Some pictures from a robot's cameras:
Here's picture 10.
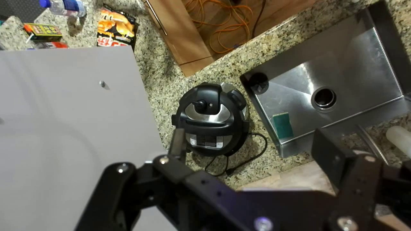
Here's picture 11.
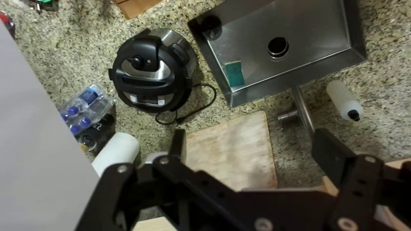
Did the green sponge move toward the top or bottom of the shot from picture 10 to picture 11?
top
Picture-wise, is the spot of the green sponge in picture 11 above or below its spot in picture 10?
above
